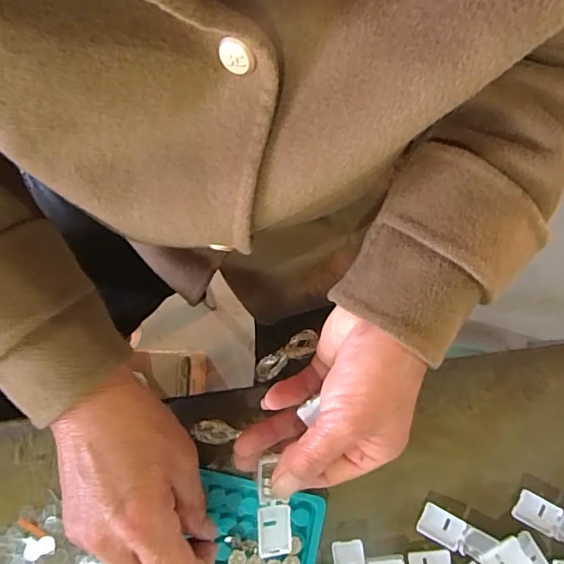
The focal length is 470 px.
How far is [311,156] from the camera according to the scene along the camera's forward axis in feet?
0.678

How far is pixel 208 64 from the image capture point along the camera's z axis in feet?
0.655

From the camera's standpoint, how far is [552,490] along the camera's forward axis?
307 millimetres

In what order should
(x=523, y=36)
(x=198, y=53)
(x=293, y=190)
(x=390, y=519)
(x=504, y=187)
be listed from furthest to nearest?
(x=390, y=519) → (x=504, y=187) → (x=293, y=190) → (x=198, y=53) → (x=523, y=36)

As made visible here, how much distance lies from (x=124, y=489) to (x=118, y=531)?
1.9 cm

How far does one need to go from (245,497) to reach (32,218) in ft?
0.722

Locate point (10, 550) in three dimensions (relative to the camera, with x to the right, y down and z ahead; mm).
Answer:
(-176, 174, 308)

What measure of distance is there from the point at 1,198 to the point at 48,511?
0.663 ft

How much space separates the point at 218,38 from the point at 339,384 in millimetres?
172

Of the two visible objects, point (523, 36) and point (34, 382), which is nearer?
point (523, 36)

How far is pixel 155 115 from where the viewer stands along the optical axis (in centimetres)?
21.3

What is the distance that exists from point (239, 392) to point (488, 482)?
0.177 meters

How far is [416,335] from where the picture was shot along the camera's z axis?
0.762ft

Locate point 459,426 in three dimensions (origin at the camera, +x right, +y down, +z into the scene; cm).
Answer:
(12.0, 9.7, 31.7)

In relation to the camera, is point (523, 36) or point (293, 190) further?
point (293, 190)

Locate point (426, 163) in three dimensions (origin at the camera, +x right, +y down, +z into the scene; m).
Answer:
(0.080, -0.065, 0.260)

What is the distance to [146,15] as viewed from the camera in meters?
0.182

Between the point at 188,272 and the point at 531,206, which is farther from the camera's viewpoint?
the point at 188,272

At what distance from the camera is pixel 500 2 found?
151 mm

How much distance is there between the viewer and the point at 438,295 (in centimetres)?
23.5

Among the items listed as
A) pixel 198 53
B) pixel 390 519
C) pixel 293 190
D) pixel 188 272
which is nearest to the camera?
pixel 198 53

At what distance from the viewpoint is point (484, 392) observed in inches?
12.51
